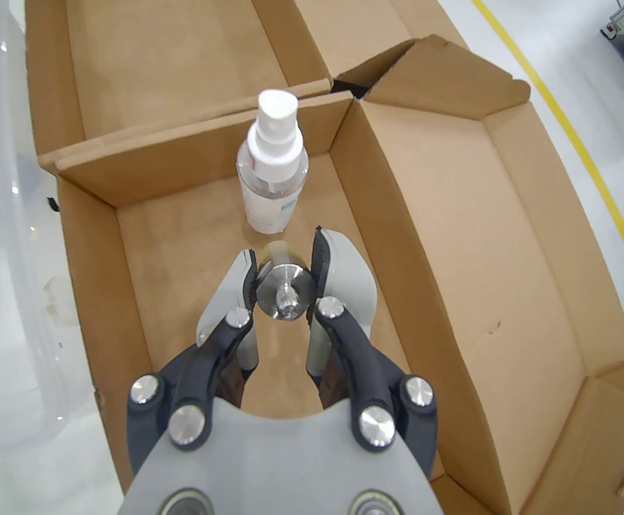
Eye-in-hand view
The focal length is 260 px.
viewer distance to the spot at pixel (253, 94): 242 mm
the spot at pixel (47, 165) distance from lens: 139 mm
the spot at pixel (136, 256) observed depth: 201 mm
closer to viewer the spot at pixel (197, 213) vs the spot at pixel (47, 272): the spot at pixel (47, 272)
